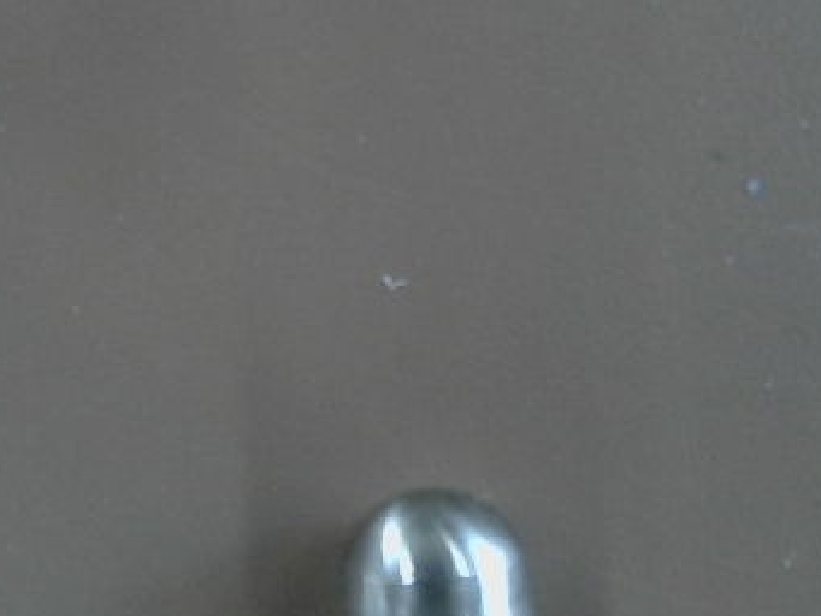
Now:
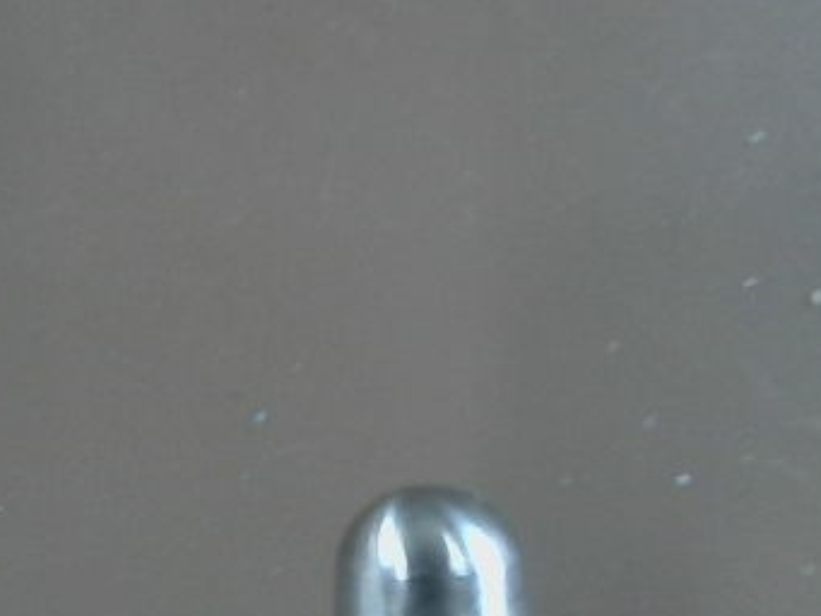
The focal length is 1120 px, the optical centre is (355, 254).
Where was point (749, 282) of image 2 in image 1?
out of view
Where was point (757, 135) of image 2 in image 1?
out of view
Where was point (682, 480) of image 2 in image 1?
out of view
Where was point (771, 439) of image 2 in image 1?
out of view
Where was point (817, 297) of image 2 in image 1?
out of view
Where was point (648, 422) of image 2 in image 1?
out of view
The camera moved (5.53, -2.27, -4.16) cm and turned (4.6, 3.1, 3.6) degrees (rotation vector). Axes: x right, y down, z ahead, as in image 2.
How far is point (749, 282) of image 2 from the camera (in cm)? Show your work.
Match in image 1: out of view, so can't triangulate
Depth by eye ≈ 20.2 cm
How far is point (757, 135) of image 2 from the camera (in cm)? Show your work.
Match in image 1: out of view, so can't triangulate
Depth by eye ≈ 20.5 cm
